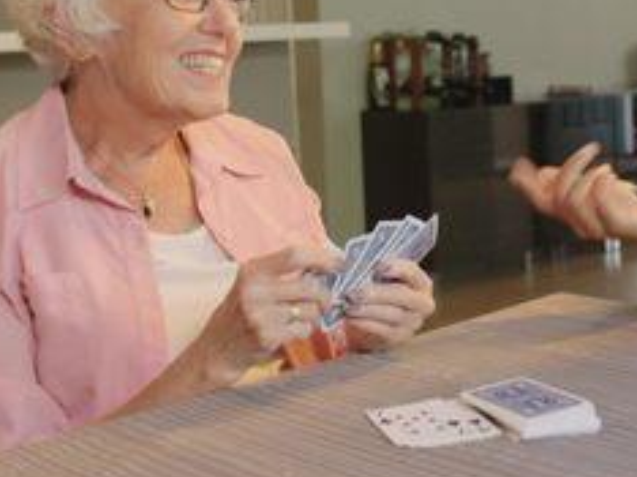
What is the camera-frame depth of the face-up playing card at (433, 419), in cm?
117.2
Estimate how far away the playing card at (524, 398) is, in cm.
120.1
